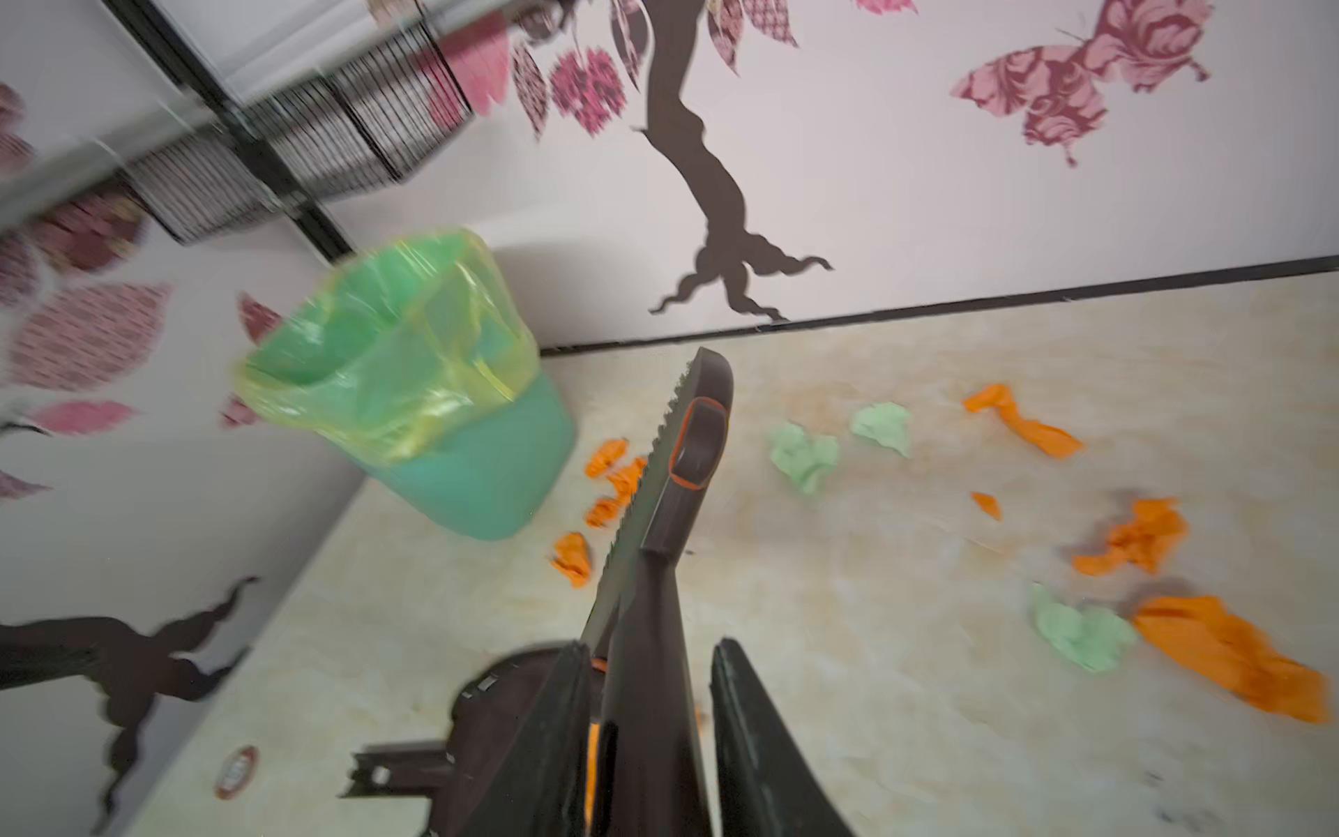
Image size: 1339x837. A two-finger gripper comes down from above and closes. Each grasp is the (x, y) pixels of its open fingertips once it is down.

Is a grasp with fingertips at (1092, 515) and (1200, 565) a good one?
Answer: Yes

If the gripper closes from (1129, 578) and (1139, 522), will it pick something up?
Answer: No

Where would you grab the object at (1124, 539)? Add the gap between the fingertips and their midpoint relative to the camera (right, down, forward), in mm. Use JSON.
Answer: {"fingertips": [[1091, 522], [1180, 577]], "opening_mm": 50, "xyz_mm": [336, 98, 326]}

